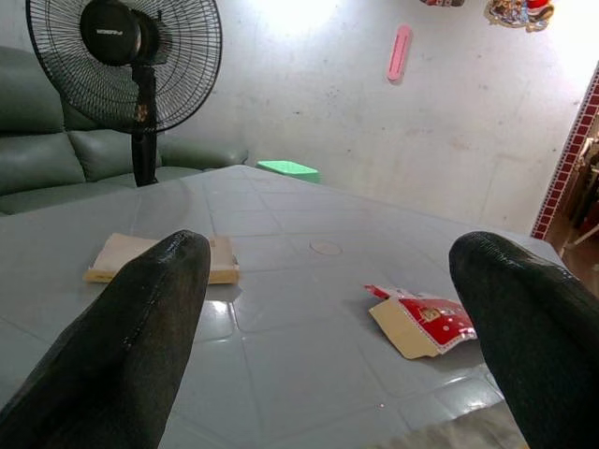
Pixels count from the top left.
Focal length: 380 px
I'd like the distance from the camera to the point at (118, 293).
67 mm.
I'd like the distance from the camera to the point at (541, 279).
71 mm.
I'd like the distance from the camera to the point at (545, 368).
67 mm.
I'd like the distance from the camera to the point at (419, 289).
496 mm.
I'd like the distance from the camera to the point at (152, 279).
70 mm.
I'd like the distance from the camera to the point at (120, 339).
59 mm.
